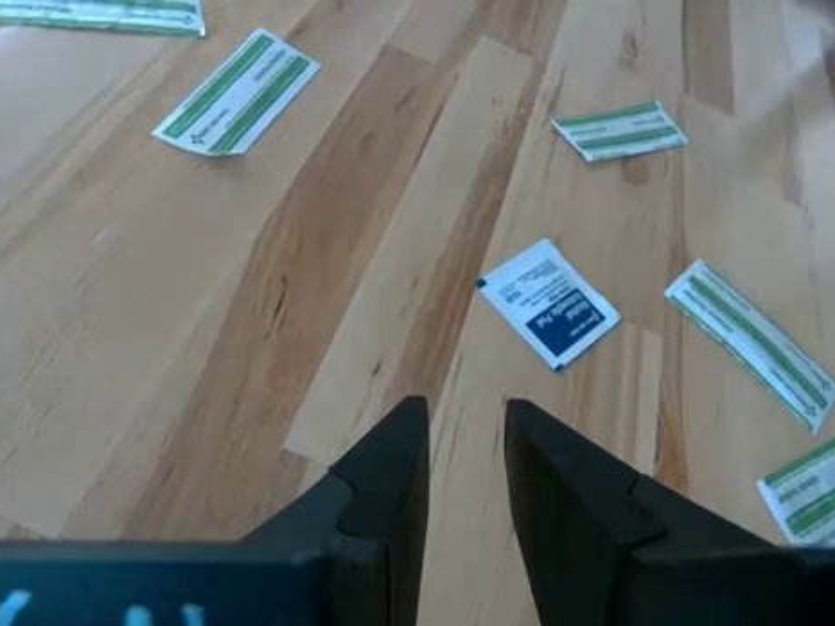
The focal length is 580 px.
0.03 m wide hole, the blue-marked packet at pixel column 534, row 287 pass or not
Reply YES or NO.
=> NO.
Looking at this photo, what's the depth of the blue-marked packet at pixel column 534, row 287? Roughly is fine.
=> It's about 25 cm away.
